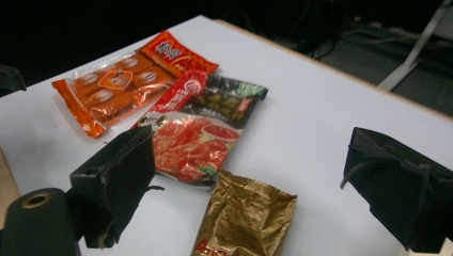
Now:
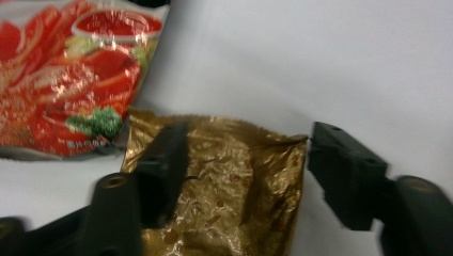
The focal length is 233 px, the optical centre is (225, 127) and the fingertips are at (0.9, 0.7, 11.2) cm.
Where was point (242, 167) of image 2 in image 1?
[266, 206]
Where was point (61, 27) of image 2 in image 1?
[195, 127]
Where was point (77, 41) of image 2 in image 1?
[204, 135]
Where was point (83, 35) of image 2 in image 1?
[206, 134]
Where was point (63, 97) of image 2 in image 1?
[195, 157]
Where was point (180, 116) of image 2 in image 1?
[241, 177]
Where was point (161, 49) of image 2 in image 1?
[235, 147]
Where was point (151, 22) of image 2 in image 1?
[234, 135]
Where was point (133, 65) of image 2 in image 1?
[225, 150]
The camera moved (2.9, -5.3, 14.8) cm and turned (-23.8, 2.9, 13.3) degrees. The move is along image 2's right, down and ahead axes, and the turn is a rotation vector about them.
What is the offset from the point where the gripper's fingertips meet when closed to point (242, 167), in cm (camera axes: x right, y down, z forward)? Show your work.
Match in image 1: (266, 206)
Lens distortion: small
Without the rotation = (266, 206) rotated by (23.8, -2.9, -13.3) degrees = (258, 97)
Shift in y = 97 - 167 = -70 px
Pixels from centre = 97 - 127 = -30 px
Depth = (focal length * move down - pixels from centre * move ahead) / shift = (233 * (-5.3) - (-30) * 14.8) / (-70) = (-1234.9 - (-444)) / (-70) = -790.9 / (-70) = 11.3 cm
Right of the camera = (x - centre x) * depth / focal length = (242 - 225) * 11.3 / 233 = 0.8 cm
Down from the camera = (y - centre y) * depth / focal length = (167 - 127) * 11.3 / 233 = 1.9 cm
Offset = (right, down, depth) - fingertips = (0.8, 1.9, 11.3) - (0.9, 0.7, 11.2) = (-0.1, 1.2, 0.1) cm
Between the fingers? maybe
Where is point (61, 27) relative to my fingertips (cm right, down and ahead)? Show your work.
Match in image 1: (195, 127)
Lens distortion: small
Without the rotation = (195, 127) rotated by (23.8, -2.9, -13.3) degrees = (169, 34)
Shift in x = 169 - 61 = 108 px
Pixels from centre = 169 - 225 = -56 px
Depth = (focal length * move right - pixels from centre * move ahead) / shift = (233 * 2.9 - (-56) * 14.8) / 108 = (675.7 - (-828.8)) / 108 = 1504.5 / 108 = 13.9 cm
Right of the camera: about -9.9 cm
Down from the camera: about -6.1 cm
Offset = (right, down, depth) - fingertips = (-9.9, -6.1, 13.9) - (0.9, 0.7, 11.2) = (-10.8, -6.8, 2.7) cm
Between the fingers? no
